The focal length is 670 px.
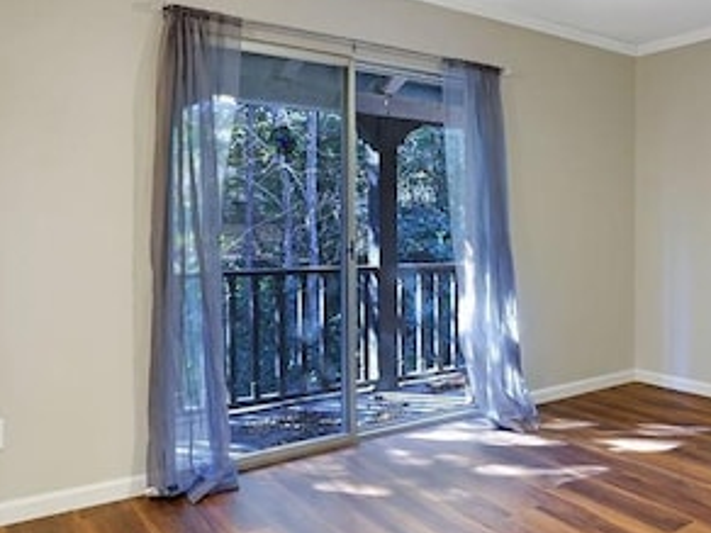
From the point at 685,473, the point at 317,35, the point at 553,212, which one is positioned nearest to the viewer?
the point at 685,473

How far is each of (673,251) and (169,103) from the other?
10.6 ft

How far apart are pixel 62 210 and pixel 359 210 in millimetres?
1374

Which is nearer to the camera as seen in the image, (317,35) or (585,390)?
(317,35)

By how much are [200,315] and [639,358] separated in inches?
122

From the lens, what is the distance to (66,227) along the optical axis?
3.05 meters

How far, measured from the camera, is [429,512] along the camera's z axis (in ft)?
9.17

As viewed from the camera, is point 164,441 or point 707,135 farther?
point 707,135

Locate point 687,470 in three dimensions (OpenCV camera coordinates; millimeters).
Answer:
(1558, 970, 2923)

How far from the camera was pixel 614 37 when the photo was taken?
4.30 meters

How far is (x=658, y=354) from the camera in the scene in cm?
444

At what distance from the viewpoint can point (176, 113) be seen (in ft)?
10.2

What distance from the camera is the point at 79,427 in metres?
3.13

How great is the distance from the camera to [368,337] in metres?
4.71

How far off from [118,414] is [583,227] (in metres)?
2.88

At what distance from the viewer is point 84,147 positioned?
3.06m

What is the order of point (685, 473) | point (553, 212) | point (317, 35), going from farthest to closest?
point (553, 212), point (317, 35), point (685, 473)

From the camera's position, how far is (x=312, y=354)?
4430 mm

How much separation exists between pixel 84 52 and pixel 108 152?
410 millimetres

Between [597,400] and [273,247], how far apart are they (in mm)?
2253

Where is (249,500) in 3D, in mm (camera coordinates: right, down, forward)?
(-397, 978, 3089)

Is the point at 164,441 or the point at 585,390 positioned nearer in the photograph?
the point at 164,441

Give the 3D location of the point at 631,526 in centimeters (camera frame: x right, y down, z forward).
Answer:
(106, 100, 245)
